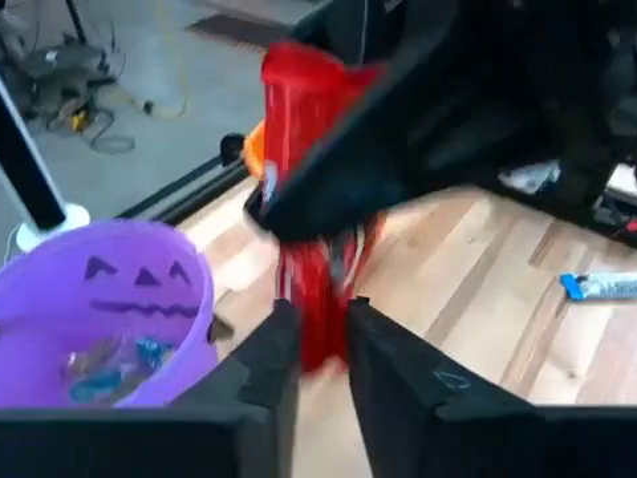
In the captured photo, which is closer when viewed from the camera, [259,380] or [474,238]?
[259,380]

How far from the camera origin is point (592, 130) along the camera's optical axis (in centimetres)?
11.0

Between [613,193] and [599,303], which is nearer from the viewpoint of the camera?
[599,303]

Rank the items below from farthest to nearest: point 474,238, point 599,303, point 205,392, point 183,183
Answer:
point 183,183 > point 474,238 > point 599,303 > point 205,392

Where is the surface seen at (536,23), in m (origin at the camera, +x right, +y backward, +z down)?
(0.047, -0.098, -0.047)

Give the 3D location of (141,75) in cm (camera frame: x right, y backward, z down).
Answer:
(-121.6, -285.7, -112.5)

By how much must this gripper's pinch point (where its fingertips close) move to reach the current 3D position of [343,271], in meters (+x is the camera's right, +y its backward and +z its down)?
(0.005, -0.004, -0.012)

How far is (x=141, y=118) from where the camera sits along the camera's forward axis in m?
2.44

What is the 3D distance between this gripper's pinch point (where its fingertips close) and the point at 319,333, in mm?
5

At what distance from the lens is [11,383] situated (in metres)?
0.30

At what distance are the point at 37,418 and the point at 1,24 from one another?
3.57 m

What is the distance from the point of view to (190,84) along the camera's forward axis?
9.028ft

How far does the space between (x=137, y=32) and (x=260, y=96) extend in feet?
5.27

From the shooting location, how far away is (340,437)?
35.3 centimetres

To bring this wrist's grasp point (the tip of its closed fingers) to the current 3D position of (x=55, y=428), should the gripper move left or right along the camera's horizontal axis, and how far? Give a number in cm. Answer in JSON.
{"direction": "left", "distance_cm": 2.3}

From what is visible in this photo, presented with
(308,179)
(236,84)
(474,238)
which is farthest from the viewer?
(236,84)

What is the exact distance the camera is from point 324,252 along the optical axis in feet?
0.37

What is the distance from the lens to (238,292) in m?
0.46

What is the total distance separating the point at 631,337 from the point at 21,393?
1.754ft

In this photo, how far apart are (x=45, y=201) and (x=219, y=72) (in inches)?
63.51

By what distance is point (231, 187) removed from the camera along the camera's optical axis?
587 mm

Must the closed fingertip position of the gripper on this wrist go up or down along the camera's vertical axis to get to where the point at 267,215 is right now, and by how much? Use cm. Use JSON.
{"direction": "up", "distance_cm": 2.6}

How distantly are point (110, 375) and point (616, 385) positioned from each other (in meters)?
0.44

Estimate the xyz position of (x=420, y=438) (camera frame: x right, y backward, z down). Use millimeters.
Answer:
(14, -62, 28)

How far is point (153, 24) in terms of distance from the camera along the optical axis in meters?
3.53

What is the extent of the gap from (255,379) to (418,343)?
3.3 centimetres
